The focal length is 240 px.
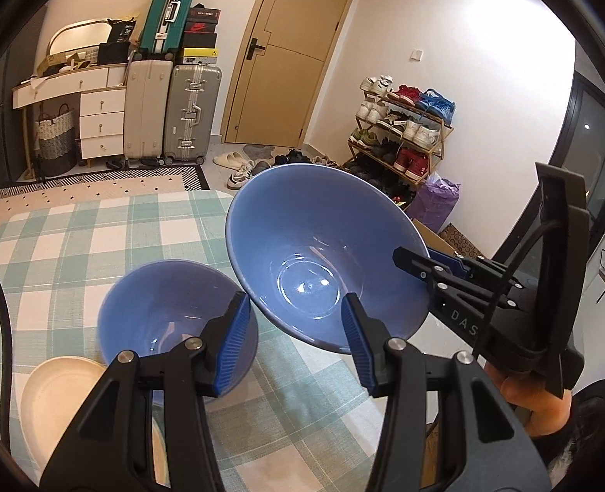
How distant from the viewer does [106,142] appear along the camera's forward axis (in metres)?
1.343

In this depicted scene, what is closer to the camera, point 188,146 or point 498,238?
point 498,238

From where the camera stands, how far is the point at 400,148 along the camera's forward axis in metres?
1.733

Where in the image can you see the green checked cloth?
[88, 241]

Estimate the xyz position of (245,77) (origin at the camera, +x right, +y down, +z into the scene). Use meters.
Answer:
(-0.621, -1.858, 2.106)

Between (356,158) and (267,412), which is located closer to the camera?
(267,412)

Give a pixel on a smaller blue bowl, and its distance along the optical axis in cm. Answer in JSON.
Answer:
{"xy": [166, 311], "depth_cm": 31.5}

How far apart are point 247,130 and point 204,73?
120.1 cm

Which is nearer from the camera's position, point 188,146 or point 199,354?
point 199,354

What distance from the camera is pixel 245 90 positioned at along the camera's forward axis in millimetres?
2225

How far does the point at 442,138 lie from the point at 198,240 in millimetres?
1813

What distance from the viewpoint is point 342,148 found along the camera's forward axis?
264.9cm

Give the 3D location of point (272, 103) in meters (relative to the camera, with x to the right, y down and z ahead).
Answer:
(-0.360, -1.734, 2.517)

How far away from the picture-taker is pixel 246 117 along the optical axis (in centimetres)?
247.4

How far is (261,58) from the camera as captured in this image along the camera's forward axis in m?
2.019

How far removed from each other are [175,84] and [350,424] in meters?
2.140

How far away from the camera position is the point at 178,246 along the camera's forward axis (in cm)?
47.5

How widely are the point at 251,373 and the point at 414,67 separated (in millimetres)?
2512

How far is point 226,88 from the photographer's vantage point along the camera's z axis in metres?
2.095
